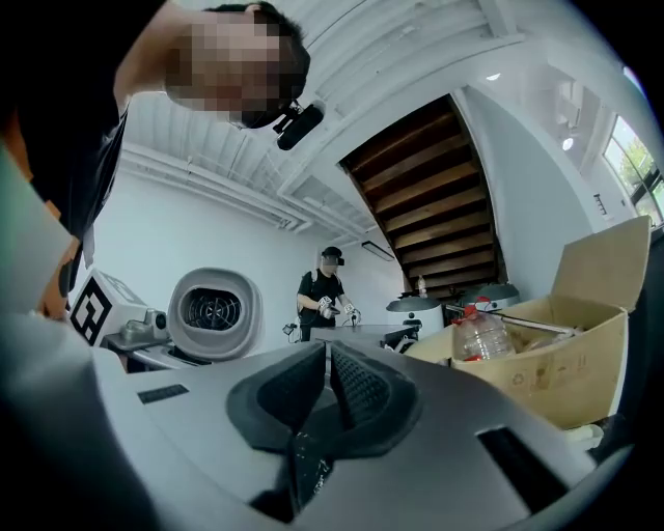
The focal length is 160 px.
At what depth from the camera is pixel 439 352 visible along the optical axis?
16.79 inches

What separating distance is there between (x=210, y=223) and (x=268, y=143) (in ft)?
4.195

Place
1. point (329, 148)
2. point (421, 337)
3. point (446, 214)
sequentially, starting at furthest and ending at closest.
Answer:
point (446, 214), point (329, 148), point (421, 337)

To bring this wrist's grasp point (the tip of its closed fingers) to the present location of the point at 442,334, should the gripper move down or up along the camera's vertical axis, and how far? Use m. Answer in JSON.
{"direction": "down", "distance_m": 0.289}

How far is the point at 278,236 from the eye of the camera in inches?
94.22

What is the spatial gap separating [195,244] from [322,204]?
1708 millimetres

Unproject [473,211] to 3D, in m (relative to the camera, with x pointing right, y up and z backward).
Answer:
(1.570, 0.567, -1.327)

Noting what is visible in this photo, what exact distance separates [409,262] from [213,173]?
269.1cm

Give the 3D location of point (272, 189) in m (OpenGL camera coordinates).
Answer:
(-0.852, 1.065, -2.080)

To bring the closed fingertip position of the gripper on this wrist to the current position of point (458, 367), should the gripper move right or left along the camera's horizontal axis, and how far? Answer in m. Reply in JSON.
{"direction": "right", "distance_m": 0.346}

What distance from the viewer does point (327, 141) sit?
1206 millimetres

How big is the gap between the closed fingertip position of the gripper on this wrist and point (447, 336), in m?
0.709

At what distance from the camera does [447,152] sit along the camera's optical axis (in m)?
1.046

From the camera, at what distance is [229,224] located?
1.920m

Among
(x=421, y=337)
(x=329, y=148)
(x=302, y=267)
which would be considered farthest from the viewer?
(x=302, y=267)

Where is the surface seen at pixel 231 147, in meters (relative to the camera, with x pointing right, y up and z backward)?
(-1.141, 1.322, -1.385)

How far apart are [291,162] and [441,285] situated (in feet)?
8.472

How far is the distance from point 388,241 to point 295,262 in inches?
57.38

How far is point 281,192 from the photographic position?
5.711 ft

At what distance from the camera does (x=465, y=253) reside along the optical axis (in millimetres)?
1651

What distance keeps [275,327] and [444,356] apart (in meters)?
2.092

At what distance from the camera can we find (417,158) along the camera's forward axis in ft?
4.061

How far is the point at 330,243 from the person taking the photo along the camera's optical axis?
3.117 metres

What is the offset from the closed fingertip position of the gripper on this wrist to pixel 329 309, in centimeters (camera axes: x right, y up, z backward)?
(-0.7, -35.6, -121.8)

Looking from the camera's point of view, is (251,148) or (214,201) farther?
(214,201)

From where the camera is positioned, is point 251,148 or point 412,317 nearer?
point 412,317

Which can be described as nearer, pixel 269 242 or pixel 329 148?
pixel 329 148
